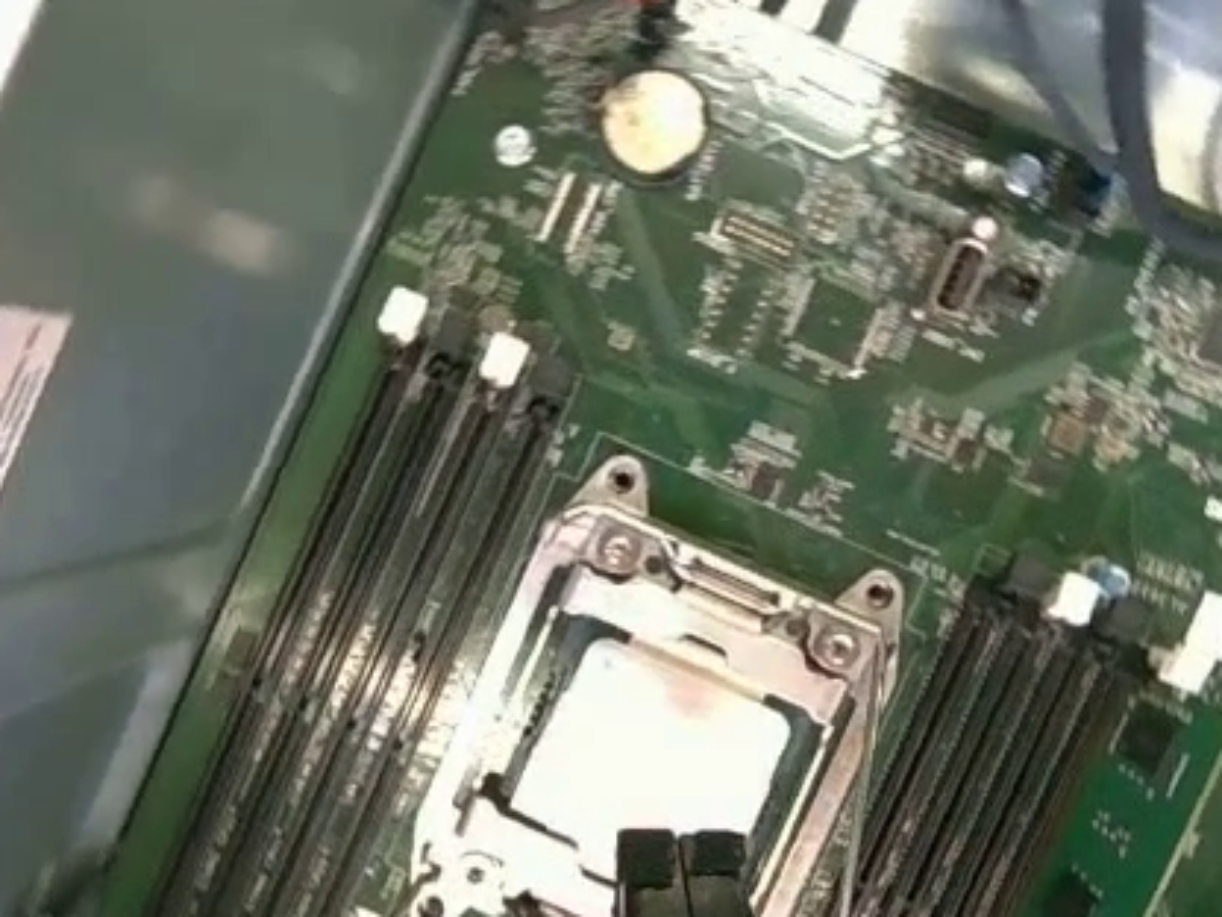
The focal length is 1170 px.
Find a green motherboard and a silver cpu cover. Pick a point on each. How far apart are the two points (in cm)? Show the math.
Green motherboard: at (882, 339), depth ≈ 23.1 cm
Silver cpu cover: at (665, 686), depth ≈ 22.3 cm
Difference in the image plane ≈ 8.0 cm
Depth difference = 23.1 − 22.3 = 0.8 cm
Total distance = √(difference in the image plane² + depth difference²) = √(8.0² + 0.8²) = 8.0 cm
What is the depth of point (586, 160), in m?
0.231
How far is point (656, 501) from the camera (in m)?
0.232
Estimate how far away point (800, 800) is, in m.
0.228
